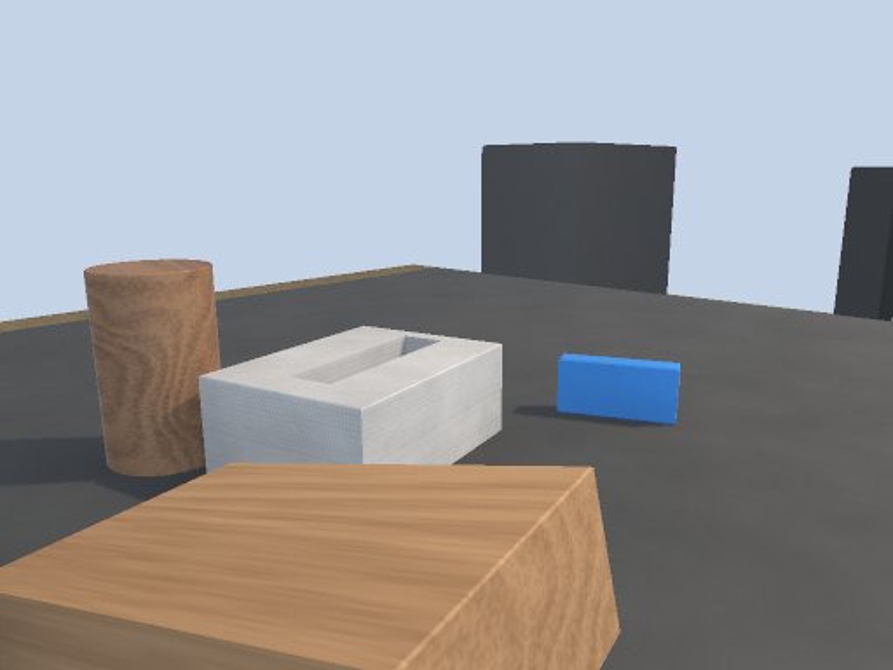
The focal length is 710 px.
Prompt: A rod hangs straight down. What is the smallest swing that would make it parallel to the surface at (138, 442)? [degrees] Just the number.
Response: 0

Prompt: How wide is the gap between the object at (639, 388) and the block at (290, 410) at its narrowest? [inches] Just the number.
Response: 1.5

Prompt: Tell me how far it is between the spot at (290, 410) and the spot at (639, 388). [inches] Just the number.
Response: 6.8

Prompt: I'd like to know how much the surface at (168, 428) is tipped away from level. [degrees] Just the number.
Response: 90

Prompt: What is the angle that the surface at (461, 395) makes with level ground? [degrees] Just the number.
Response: 90

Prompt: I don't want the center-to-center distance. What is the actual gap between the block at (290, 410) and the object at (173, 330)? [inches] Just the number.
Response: 0.3

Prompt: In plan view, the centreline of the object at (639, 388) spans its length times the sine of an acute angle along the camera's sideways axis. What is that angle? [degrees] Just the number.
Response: 70

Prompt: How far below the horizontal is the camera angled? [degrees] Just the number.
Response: 13

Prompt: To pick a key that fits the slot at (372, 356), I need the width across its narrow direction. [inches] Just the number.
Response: 0.8

